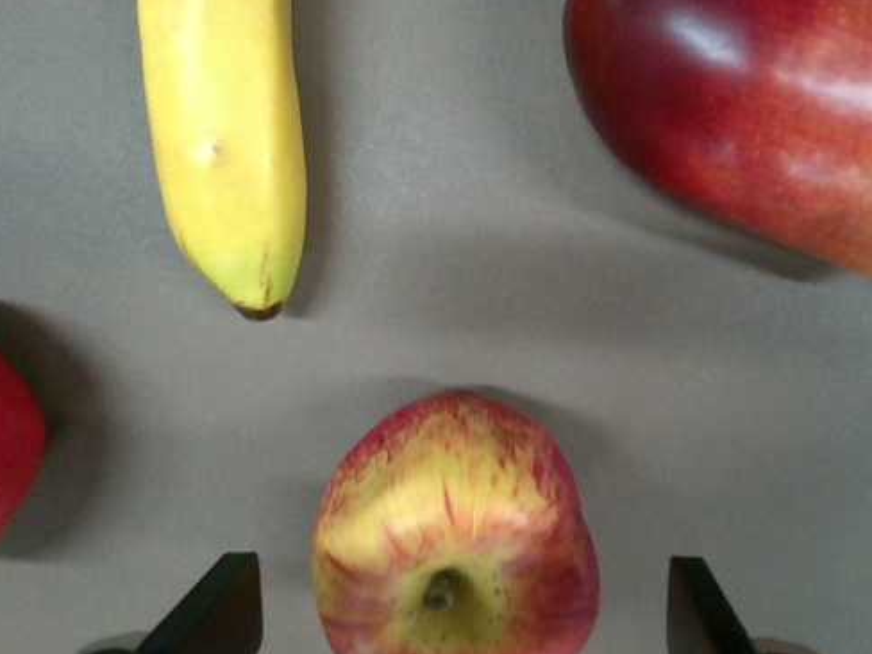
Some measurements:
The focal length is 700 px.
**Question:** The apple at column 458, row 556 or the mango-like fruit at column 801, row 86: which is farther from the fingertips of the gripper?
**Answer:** mango-like fruit

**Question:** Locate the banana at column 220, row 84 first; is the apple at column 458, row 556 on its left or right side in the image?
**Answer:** right

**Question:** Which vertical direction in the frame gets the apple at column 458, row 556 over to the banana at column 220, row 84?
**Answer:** up

